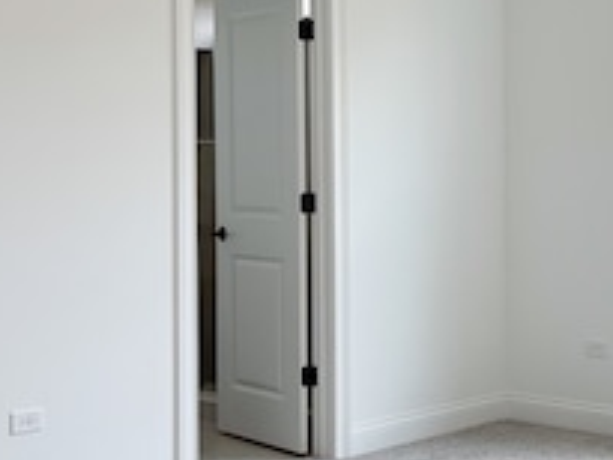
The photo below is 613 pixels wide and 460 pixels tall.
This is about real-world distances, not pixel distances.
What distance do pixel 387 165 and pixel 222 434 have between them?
1498mm

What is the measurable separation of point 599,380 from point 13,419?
8.90ft

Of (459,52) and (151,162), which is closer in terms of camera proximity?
(151,162)

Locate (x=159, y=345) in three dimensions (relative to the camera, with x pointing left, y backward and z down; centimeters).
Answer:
(54, -484, 43)

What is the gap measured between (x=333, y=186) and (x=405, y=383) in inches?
39.3

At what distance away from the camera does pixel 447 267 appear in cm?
590

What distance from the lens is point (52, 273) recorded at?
14.8ft

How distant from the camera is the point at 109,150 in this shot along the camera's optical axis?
183 inches

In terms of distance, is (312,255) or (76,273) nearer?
(76,273)

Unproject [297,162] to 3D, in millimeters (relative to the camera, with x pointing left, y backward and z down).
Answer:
(34, -5482, -293)

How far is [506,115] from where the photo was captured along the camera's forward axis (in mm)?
6119

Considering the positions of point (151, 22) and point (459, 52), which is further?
point (459, 52)

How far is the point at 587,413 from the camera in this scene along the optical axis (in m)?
5.83

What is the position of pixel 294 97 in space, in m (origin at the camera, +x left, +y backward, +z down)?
(0.05, -5.47, -0.58)

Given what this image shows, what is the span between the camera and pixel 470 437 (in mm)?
5750

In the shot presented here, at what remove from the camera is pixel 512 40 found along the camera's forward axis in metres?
6.08

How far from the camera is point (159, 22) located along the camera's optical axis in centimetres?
476

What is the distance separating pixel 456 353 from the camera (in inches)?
234

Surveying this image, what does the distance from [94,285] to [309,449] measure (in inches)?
54.8

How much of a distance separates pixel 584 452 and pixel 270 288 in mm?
1560

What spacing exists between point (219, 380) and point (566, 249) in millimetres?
1761
